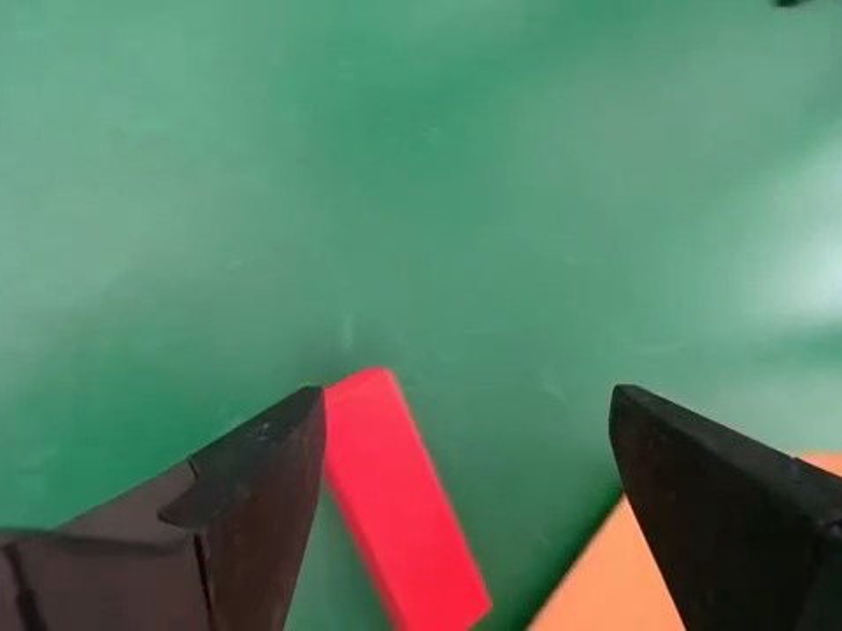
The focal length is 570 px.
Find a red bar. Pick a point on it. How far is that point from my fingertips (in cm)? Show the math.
Where the fingertips would meet: pixel (466, 420), depth ≈ 11.0 cm
Red bar: pixel (400, 500), depth ≈ 14.9 cm
Ahead = object depth − fingertip depth = 14.9 − 11.0 = 3.9 cm
Right of the fingertips ≈ -1.3 cm
Down from the fingertips ≈ 2.8 cm
Distance = √(ahead² + right² + down²) = √(3.9² + (-1.3)² + 2.8²) = 5.0 cm
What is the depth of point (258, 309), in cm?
14.1
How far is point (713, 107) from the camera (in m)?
0.24
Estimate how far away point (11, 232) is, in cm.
11.7
